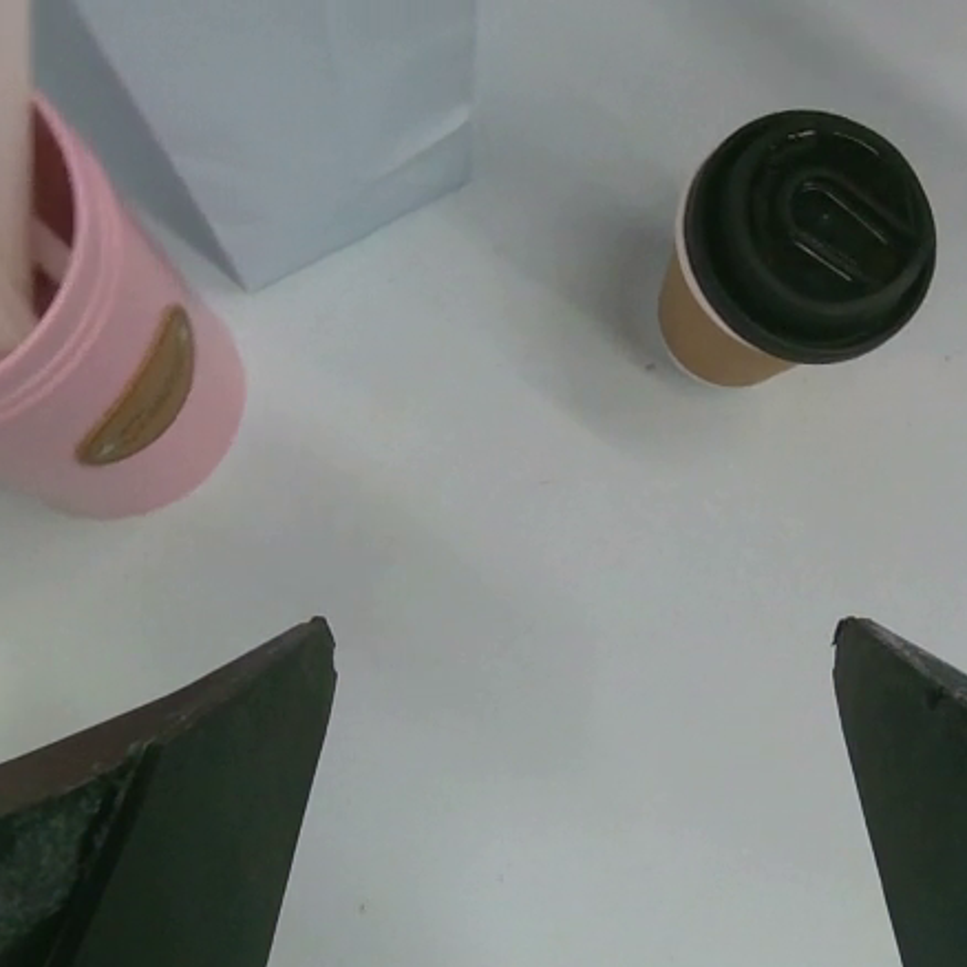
Distance the end effector must still advance to come level with the black lid? No need to be exact. 18 cm
Under 10 cm from my fingertips to the paper cup seen at [113, 409]? no
Would you need to slide right to line up with the black lid? yes
